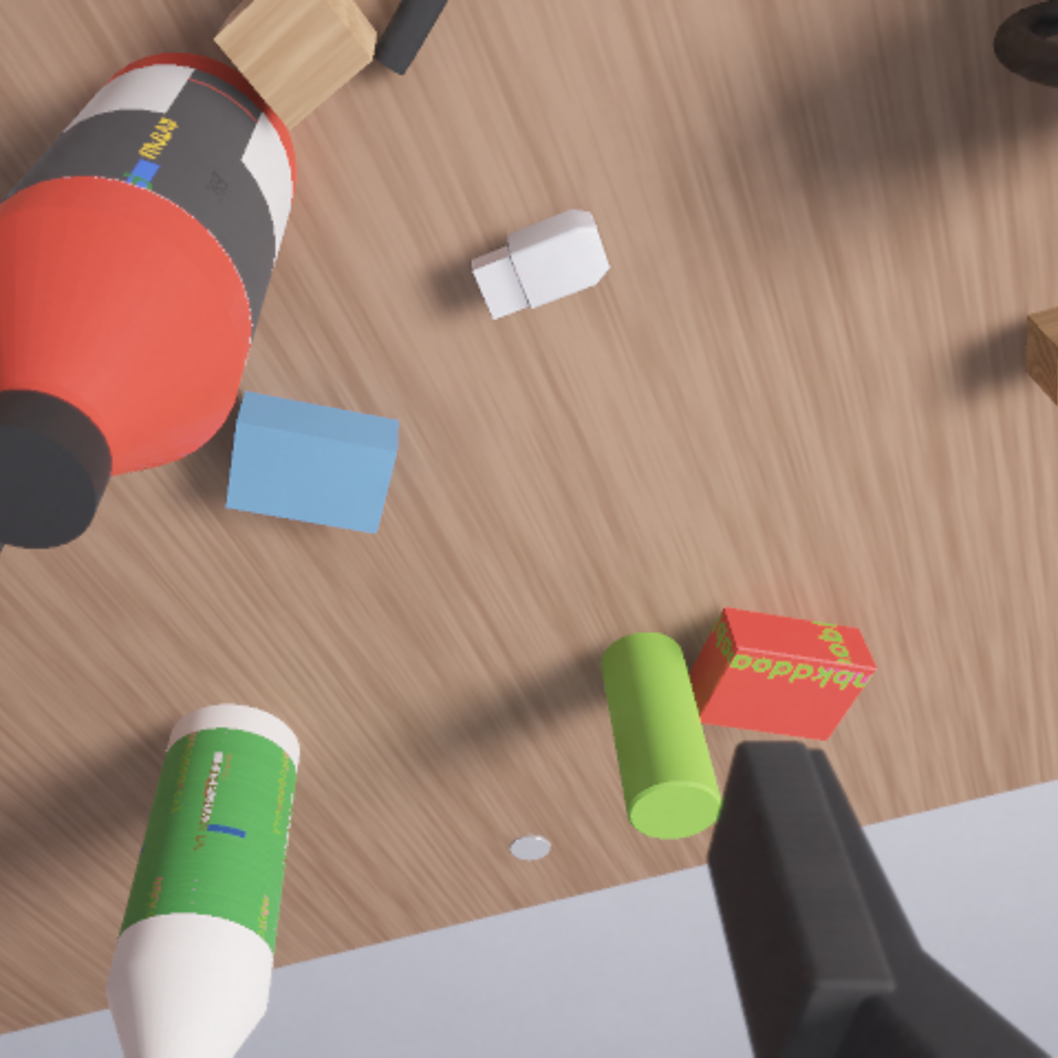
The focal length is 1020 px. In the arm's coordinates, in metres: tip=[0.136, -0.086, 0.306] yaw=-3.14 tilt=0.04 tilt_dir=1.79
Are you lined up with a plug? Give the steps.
Plug: pixel (406, 34)
Spot straight below the gripper: (404, 85)
Error right in the picture ≈ 0.001 m
Error up in the picture ≈ 0.018 m
Picture right, in the arm's axes = (cos(yaw), sin(yaw)) = (cos(-3.14), sin(-3.14)) = (-1.000, -0.002)
Picture up, in the arm's axes = (-sin(yaw), cos(yaw)) = (0.002, -1.000)
Move = error right × picture right + error up × picture up = 0.001 × (-1.000, -0.002) + 0.018 × (0.002, -1.000) = (-0.001, -0.018) m
Target = tip + move = (0.136, -0.086) + (-0.001, -0.018) = (0.135, -0.104) m
Distance to move = √((-0.001)² + (-0.018)²) = 0.018 m
Lined up (within 0.02 m)? 0.018 < 0.02, so yes
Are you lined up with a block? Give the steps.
Block: pixel (296, 49)
Spot straight below the gripper: (404, 85)
Error right in the picture ≈ -0.030 m
Error up in the picture ≈ 0.018 m
Picture right, in the arm's axes = (cos(yaw), sin(yaw)) = (cos(-3.14), sin(-3.14)) = (-1.000, -0.002)
Picture up, in the arm's axes = (-sin(yaw), cos(yaw)) = (0.002, -1.000)
Move = error right × picture right + error up × picture up = -0.030 × (-1.000, -0.002) + 0.018 × (0.002, -1.000) = (0.030, -0.018) m
Target = tip + move = (0.136, -0.086) + (0.030, -0.018) = (0.166, -0.104) m
Distance to move = √(0.030² + (-0.018)²) = 0.035 m
Lined up (within 0.02 m)? 0.035 ≥ 0.02, so no
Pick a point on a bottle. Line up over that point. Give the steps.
Bottle: pixel (113, 296)
Spot straight below the gripper: (404, 85)
Error right in the picture ≈ -0.058 m
Error up in the picture ≈ -0.004 m
Picture right, in the arm's axes = (cos(yaw), sin(yaw)) = (cos(-3.14), sin(-3.14)) = (-1.000, -0.002)
Picture up, in the arm's axes = (-sin(yaw), cos(yaw)) = (0.002, -1.000)
Move = error right × picture right + error up × picture up = -0.058 × (-1.000, -0.002) + (-0.004) × (0.002, -1.000) = (0.058, 0.004) m
Target = tip + move = (0.136, -0.086) + (0.058, 0.004) = (0.194, -0.082) m
Distance to move = √(0.058² + 0.004²) = 0.058 m
Lined up to begin with (within 0.02 m)? 0.058 ≥ 0.02, so no
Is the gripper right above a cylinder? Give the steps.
Cylinder: pixel (657, 737)
Spot straight below the gripper: (404, 85)
Error right in the picture ≈ 0.104 m
Error up in the picture ≈ -0.241 m
Picture right, in the arm's axes = (cos(yaw), sin(yaw)) = (cos(-3.14), sin(-3.14)) = (-1.000, -0.002)
Picture up, in the arm's axes = (-sin(yaw), cos(yaw)) = (0.002, -1.000)
Move = error right × picture right + error up × picture up = 0.104 × (-1.000, -0.002) + (-0.241) × (0.002, -1.000) = (-0.104, 0.241) m
Target = tip + move = (0.136, -0.086) + (-0.104, 0.241) = (0.032, 0.155) m
Distance to move = √((-0.104)² + 0.241²) = 0.262 m
Lined up (within 0.02 m)? 0.262 ≥ 0.02, so no
